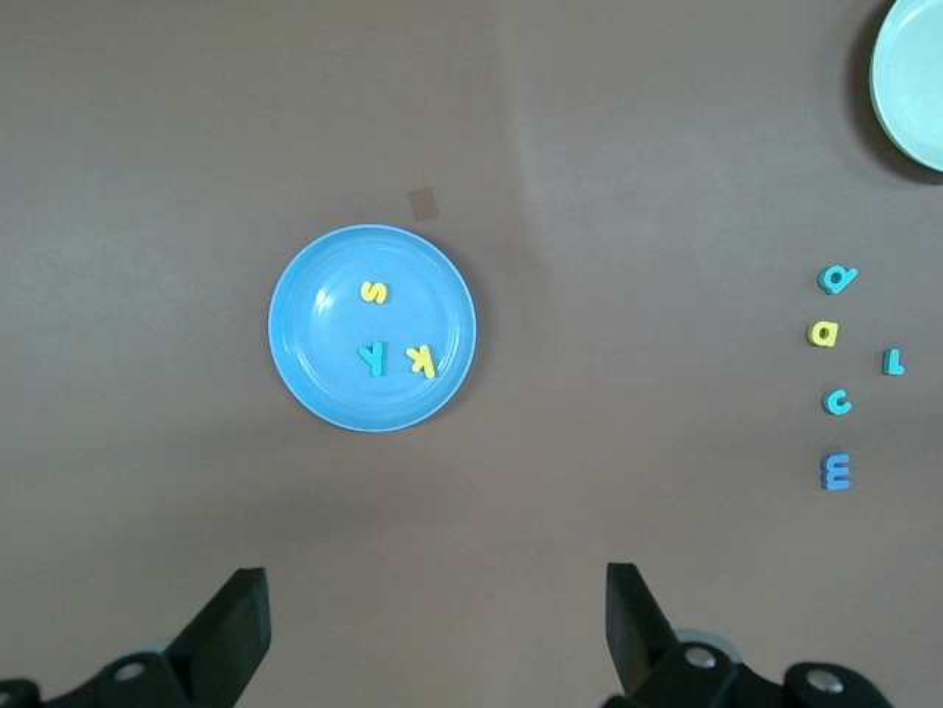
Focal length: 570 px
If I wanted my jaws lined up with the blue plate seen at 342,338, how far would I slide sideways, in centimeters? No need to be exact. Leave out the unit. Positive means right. -12
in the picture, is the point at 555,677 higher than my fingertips no
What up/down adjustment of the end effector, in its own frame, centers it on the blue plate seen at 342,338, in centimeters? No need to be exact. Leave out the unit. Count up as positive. 5
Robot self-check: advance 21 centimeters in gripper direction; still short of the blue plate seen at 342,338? yes
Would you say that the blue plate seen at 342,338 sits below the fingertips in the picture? no
